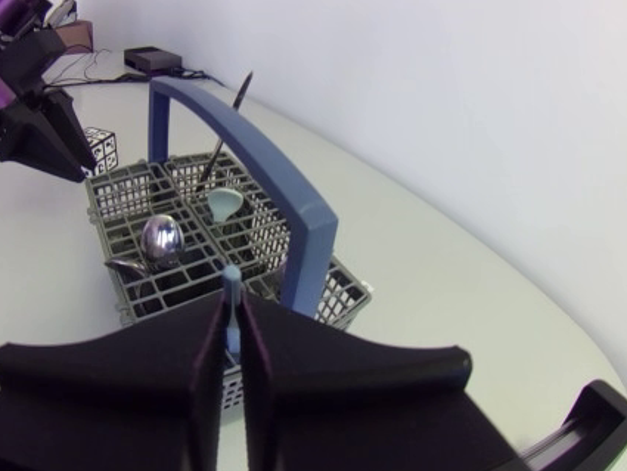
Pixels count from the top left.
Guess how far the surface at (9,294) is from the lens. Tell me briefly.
The z-distance from the camera to the surface at (9,294) is 247 millimetres.
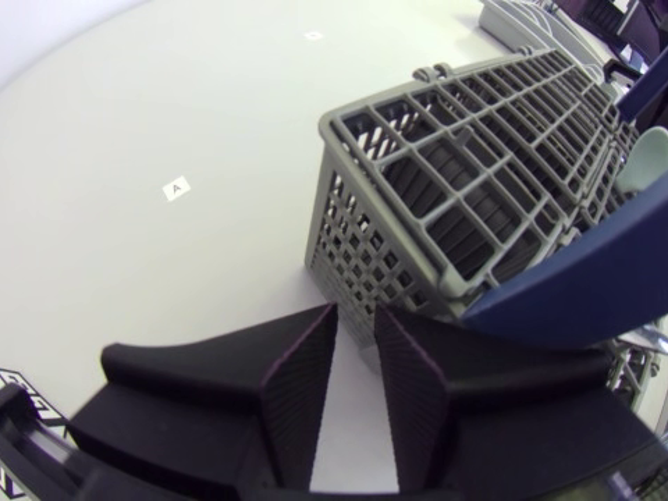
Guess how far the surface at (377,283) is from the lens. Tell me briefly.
The z-distance from the camera to the surface at (377,283) is 117 millimetres.
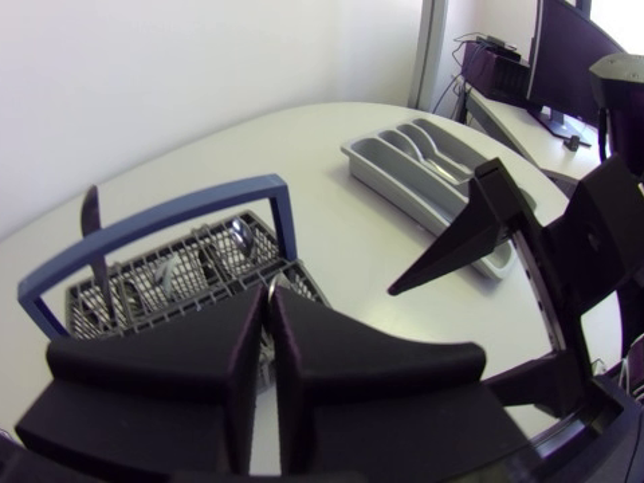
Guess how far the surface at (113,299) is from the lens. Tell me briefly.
The z-distance from the camera to the surface at (113,299) is 217 millimetres.
